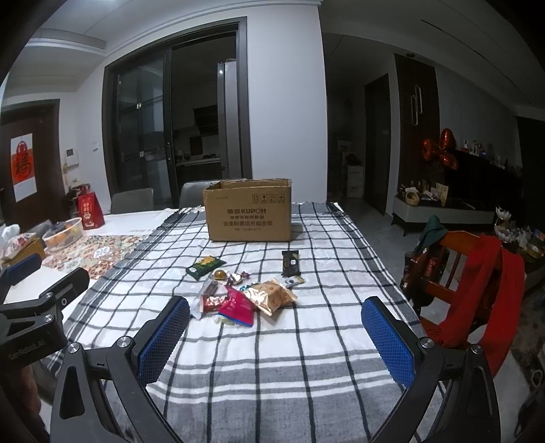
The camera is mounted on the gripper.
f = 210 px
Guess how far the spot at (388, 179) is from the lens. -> approximately 2.57 metres
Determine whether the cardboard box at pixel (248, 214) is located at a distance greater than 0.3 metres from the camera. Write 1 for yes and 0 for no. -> 1
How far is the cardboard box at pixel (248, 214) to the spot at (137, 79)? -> approximately 2.09 metres
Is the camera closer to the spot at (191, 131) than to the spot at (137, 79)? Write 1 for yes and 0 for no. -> 0
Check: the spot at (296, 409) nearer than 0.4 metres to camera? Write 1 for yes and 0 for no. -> 1
